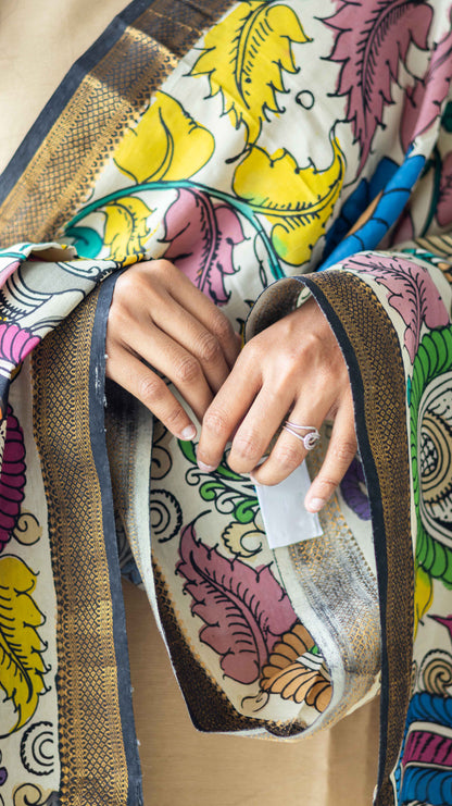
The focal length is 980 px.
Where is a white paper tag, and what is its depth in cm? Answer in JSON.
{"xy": [288, 510], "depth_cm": 47.8}
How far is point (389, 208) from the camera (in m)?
0.524
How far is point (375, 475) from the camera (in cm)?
43.0
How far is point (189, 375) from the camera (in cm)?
45.3
